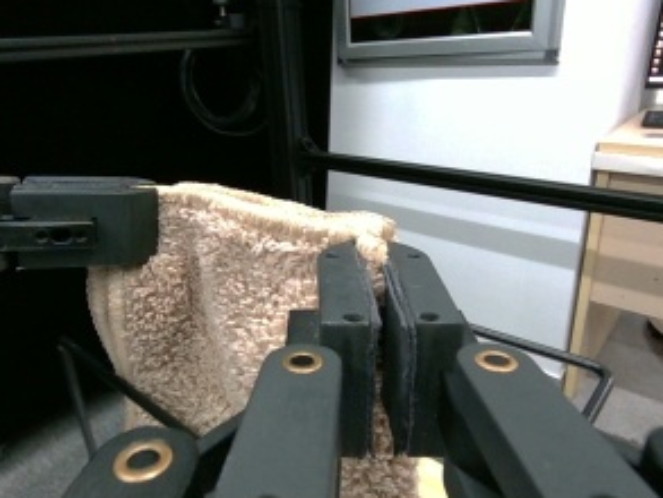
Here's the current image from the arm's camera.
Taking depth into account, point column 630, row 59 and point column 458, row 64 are 422 millimeters apart.
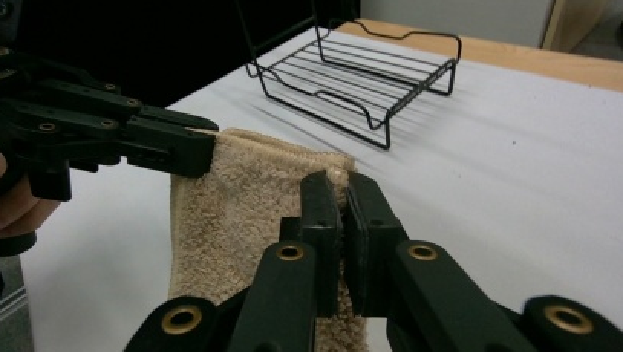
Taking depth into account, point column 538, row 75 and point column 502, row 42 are 1193 millimeters apart.
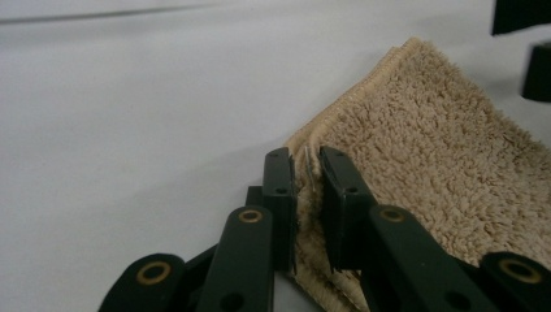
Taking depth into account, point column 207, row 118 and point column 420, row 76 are 111 millimeters apart.
